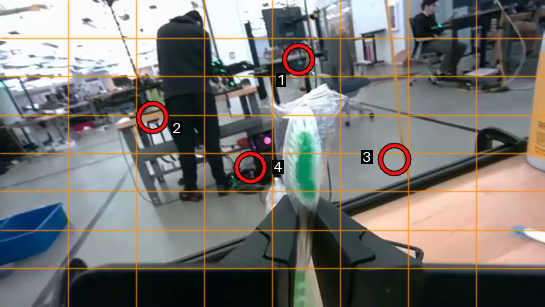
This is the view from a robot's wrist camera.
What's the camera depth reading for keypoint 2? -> 2.35 metres
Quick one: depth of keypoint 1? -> 3.06 metres
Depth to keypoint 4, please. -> 2.67 metres
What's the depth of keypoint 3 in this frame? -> 2.45 metres
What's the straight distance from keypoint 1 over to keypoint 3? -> 1.50 metres
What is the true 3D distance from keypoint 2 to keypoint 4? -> 0.98 metres
